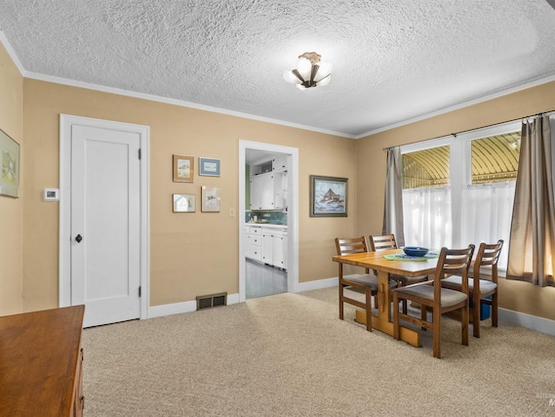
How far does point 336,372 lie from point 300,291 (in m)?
2.22

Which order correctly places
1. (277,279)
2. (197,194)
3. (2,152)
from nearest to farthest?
(2,152) → (197,194) → (277,279)

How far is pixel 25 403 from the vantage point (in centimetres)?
75

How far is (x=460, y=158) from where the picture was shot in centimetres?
362

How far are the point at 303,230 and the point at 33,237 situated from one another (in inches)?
128

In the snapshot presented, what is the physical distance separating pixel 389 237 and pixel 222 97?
2.79m

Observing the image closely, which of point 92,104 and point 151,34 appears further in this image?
point 92,104

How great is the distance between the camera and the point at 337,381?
81.1 inches

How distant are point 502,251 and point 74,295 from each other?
4576mm

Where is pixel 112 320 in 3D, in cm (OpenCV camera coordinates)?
(-175, 119, 304)

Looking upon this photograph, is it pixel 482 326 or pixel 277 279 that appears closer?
pixel 482 326

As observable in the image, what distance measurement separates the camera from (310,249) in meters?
4.56

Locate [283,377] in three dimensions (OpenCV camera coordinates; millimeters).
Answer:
(40, 1218, 2097)

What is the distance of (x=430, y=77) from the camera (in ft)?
9.52

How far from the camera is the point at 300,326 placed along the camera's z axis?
302cm

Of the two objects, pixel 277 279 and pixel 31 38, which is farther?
pixel 277 279

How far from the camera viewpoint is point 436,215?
3.90 meters

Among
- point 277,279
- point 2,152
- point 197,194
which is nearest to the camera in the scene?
point 2,152

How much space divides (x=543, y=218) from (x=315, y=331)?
246 cm

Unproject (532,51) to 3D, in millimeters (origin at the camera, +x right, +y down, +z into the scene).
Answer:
(2096, -1294, 2443)

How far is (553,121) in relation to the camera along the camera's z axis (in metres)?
2.91

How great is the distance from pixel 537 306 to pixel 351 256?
187cm

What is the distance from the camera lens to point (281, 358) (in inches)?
92.9
